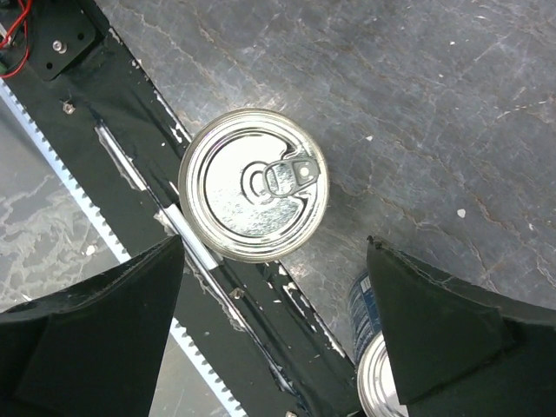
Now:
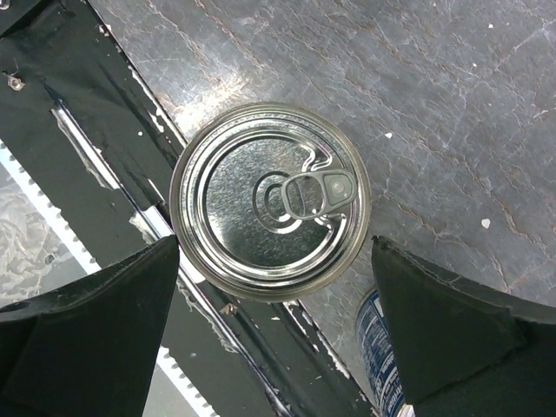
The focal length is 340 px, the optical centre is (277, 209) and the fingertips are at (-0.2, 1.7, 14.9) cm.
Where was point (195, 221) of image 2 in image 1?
[198, 202]
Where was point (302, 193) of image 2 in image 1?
[278, 177]
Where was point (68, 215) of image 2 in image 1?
[105, 213]
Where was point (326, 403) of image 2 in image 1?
[324, 381]
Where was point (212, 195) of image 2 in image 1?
[210, 181]
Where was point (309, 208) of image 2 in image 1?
[283, 188]
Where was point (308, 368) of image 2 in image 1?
[308, 348]
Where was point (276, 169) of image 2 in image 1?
[258, 159]
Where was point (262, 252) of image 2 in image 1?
[249, 224]
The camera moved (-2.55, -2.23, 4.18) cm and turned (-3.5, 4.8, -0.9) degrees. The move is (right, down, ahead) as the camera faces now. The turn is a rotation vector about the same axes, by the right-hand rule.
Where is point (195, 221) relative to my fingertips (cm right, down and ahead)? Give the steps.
In image 1: (198, 202)
Lens distortion: small
Corrected for the turn = (198, 202) rotated by (3.5, -4.8, 0.9) degrees = (167, 179)
Disparity in y = 179 - 221 = -42 px
Pixels from centre = 179 - 209 = -30 px
Depth = (focal length · move down - pixels from centre · move ahead) / disparity = (340 · (-2.23) - (-30) · 4.18) / (-42) = (-758.2 - (-125.4)) / (-42) = -632.8 / (-42) = 15.1 cm
Right of the camera = (x - centre x) · depth / focal length = (195 - 277) · 15.1 / 340 = -3.6 cm
Down from the camera = (y - centre y) · depth / focal length = (221 - 209) · 15.1 / 340 = 0.5 cm
Offset = (right, down, depth) - fingertips = (-3.6, 0.5, 15.1) - (-0.2, 1.7, 14.9) = (-3.4, -1.2, 0.2) cm
Between the fingers? maybe
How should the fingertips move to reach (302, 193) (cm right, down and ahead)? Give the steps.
In image 1: (278, 177)
Lens distortion: small
Corrected for the turn = (278, 177) rotated by (3.5, -4.8, 0.9) degrees = (250, 156)
Disparity in x = 250 - 302 = -52 px
Pixels from centre = 250 - 277 = -27 px
Depth = (focal length · move right - pixels from centre · move ahead) / disparity = (340 · (-2.55) - (-27) · 4.18) / (-52) = (-867 - (-112.86)) / (-52) = -754.14 / (-52) = 14.5 cm
Right of the camera = (x - centre x) · depth / focal length = (302 - 277) · 14.5 / 340 = 1.1 cm
Down from the camera = (y - centre y) · depth / focal length = (193 - 209) · 14.5 / 340 = -0.7 cm
Offset = (right, down, depth) - fingertips = (1.1, -0.7, 14.5) - (-0.2, 1.7, 14.9) = (1.3, -2.4, -0.4) cm
Between the fingers? no
